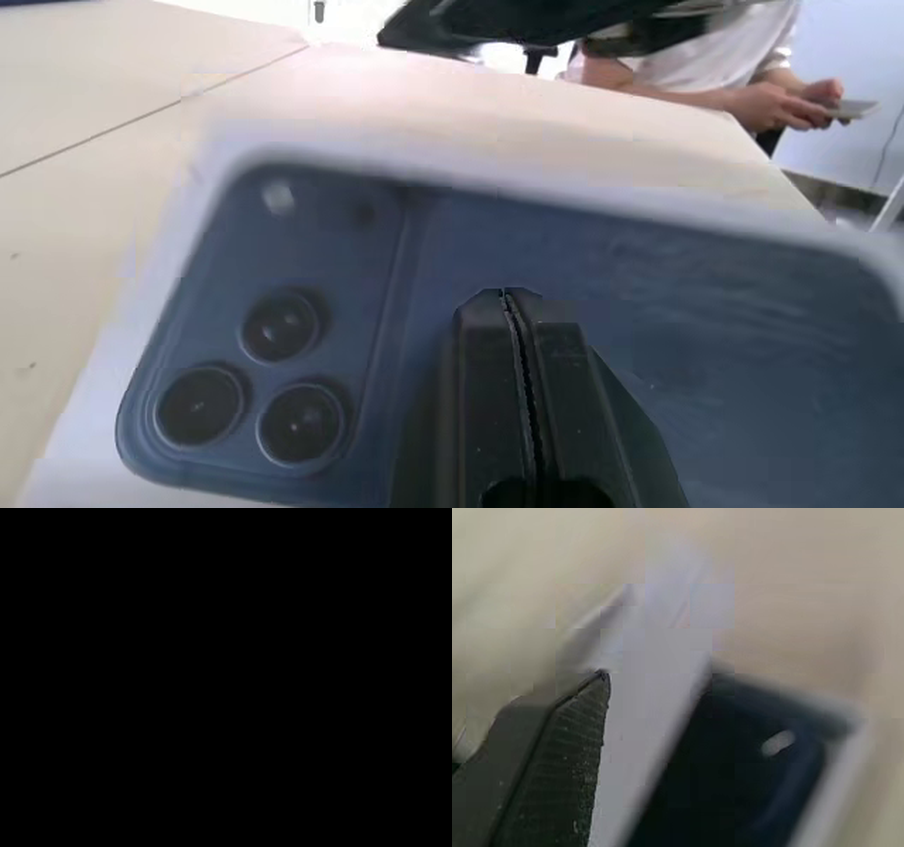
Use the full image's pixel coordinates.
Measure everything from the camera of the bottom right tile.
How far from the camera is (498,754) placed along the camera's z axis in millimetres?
70

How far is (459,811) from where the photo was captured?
0.063m

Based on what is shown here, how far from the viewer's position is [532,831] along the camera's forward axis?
0.067 metres

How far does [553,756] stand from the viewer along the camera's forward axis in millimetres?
75

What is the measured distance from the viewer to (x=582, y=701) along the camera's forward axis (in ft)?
0.292

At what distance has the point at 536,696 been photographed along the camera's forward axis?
84 millimetres

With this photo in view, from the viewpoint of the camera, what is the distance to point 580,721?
0.088 meters

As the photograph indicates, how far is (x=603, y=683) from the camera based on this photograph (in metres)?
0.103
